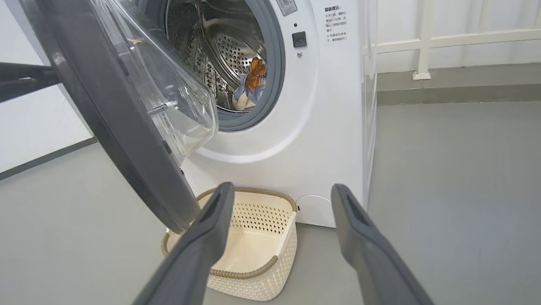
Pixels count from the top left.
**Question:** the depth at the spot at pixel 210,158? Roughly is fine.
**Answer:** 24 inches

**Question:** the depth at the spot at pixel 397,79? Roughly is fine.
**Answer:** 42 inches

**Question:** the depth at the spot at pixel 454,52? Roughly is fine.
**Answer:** 41 inches

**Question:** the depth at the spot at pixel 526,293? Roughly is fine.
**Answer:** 16 inches

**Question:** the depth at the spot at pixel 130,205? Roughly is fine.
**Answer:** 35 inches

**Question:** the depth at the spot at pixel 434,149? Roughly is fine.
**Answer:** 31 inches

